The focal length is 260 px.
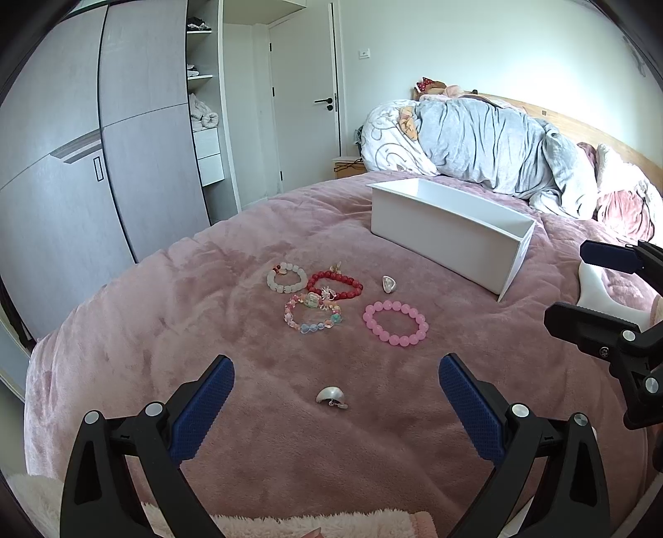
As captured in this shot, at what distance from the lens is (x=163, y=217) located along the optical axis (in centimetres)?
128.3

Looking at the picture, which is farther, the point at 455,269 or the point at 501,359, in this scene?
the point at 455,269

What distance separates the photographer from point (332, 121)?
1.80 m

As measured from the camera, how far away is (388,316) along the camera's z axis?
11.93 inches

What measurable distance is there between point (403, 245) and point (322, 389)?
314 millimetres

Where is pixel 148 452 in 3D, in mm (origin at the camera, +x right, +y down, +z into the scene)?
(-50, 45, 44)

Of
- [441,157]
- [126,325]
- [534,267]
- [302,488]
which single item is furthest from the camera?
[441,157]

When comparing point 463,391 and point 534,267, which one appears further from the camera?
point 534,267

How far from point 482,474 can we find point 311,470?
13.8cm

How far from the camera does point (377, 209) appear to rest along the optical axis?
46.2cm

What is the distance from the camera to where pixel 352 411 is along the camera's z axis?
20.6cm

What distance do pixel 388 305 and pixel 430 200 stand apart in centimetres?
33.4

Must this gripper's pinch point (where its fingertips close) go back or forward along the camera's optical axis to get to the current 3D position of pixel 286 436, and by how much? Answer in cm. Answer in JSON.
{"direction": "forward", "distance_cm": 4.7}

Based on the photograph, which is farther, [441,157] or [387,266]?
[441,157]

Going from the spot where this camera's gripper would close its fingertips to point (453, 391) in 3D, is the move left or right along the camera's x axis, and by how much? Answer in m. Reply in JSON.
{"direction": "right", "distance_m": 0.051}

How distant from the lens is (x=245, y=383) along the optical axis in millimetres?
218

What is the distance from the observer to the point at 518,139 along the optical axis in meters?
0.71

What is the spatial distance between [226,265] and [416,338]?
31.1cm

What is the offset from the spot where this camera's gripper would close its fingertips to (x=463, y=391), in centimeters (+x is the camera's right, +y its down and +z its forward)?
(5.1, 0.7, -4.6)

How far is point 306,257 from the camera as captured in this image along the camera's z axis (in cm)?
41.6

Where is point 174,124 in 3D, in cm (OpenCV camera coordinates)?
(-97.2, -98.6, 109.1)

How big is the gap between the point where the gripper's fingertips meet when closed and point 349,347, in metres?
0.14

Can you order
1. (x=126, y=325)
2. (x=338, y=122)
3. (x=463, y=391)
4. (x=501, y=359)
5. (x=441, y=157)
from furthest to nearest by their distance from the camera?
(x=338, y=122)
(x=441, y=157)
(x=126, y=325)
(x=501, y=359)
(x=463, y=391)

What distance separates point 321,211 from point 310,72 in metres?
2.01

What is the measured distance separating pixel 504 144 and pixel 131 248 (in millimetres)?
1992

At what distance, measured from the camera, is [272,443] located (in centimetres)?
17.1

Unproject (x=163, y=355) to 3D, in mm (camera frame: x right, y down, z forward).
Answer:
(-197, 81, 239)
